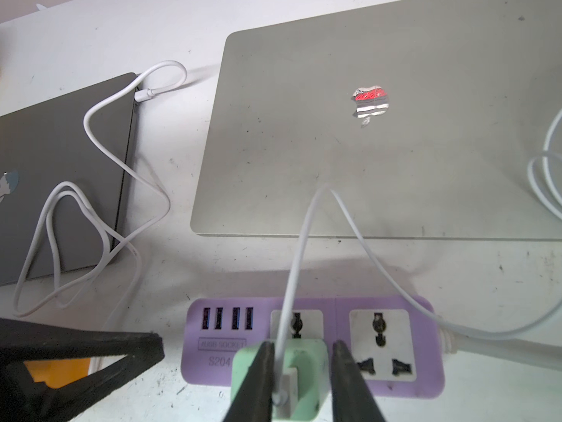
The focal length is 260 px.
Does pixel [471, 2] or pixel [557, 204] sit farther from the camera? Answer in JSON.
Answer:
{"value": "pixel [471, 2]"}
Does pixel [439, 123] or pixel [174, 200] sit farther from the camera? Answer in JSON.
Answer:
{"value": "pixel [174, 200]"}
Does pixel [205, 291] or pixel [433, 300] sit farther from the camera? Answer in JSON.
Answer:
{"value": "pixel [205, 291]"}
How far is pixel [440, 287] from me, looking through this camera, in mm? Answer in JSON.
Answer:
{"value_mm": 167}
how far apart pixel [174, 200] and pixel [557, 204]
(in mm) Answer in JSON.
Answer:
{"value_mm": 292}
